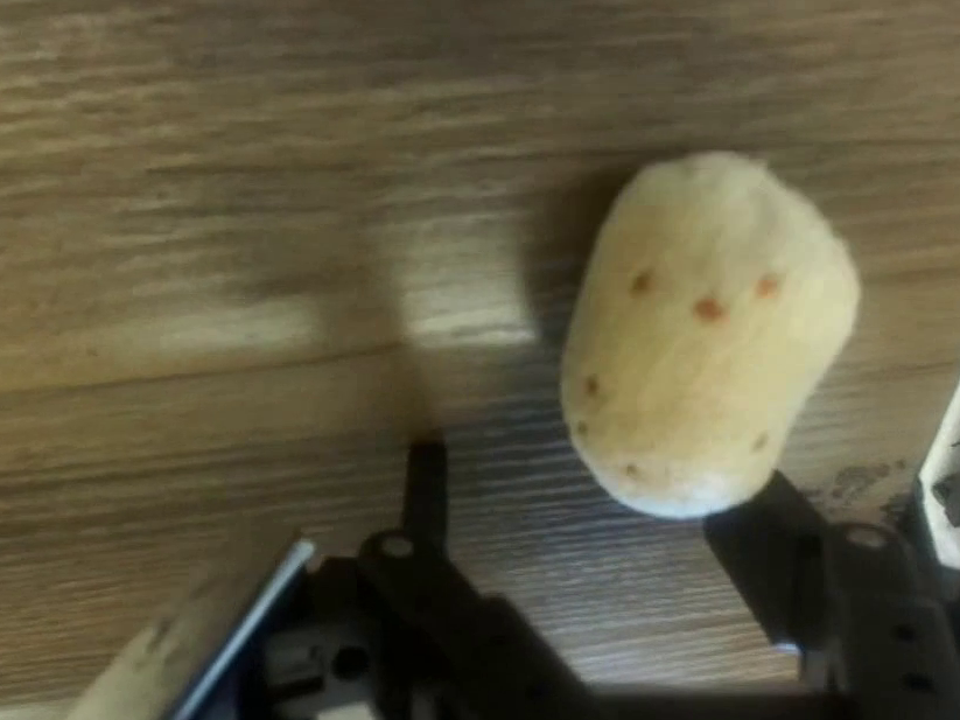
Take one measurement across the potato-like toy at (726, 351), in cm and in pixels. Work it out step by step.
Real size ≈ 3.8 cm
Edges: (586, 272), (809, 398)
Size in the image = √((809 - 586)² + (398 - 272)²) = 256 px
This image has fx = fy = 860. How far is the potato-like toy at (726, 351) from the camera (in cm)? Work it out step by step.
Distance = focal length × real size / size in the image = 860 × 3.8 / 256 = 12.8 cm
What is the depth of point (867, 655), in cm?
9.2
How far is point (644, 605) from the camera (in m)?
0.203
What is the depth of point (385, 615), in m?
0.111
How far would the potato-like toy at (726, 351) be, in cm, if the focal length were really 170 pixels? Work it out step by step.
Distance = focal length × real size / size in the image = 170 × 3.8 / 256 = 2.5 cm
